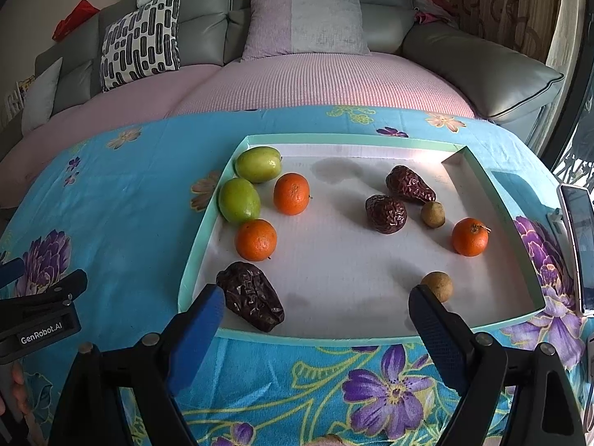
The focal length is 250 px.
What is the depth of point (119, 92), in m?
0.599
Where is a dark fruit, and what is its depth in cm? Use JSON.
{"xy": [386, 212], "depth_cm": 20.6}
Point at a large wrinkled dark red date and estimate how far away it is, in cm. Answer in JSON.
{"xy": [250, 294], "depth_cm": 16.2}
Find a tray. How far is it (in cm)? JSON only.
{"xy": [342, 280], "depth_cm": 19.7}
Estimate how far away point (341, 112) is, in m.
0.392
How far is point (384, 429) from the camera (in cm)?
11.9
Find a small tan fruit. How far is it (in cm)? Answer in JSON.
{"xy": [438, 281], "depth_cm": 16.9}
